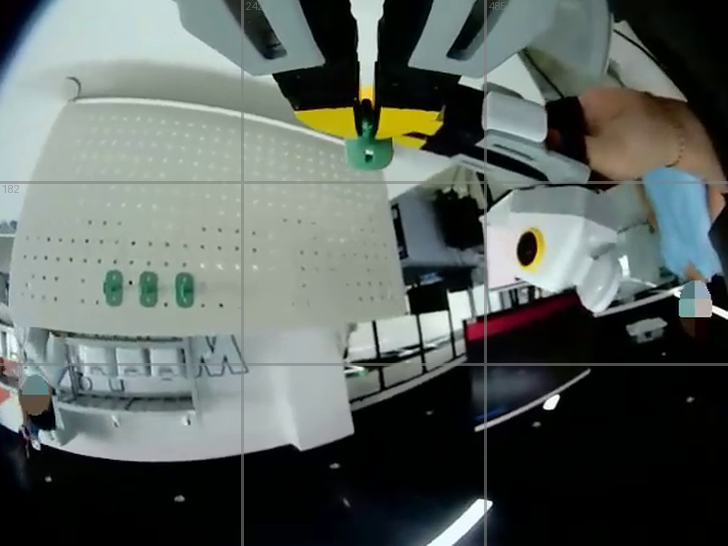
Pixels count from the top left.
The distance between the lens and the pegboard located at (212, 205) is 32 centimetres.
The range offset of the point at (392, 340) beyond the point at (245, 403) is 200 centimetres.
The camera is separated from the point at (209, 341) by 228 centimetres.
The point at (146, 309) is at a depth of 24 centimetres.
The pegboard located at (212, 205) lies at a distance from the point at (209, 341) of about 252 centimetres.
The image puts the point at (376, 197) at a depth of 54 centimetres.
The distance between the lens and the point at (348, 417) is 276 centimetres.
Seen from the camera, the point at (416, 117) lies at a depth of 8 centimetres.
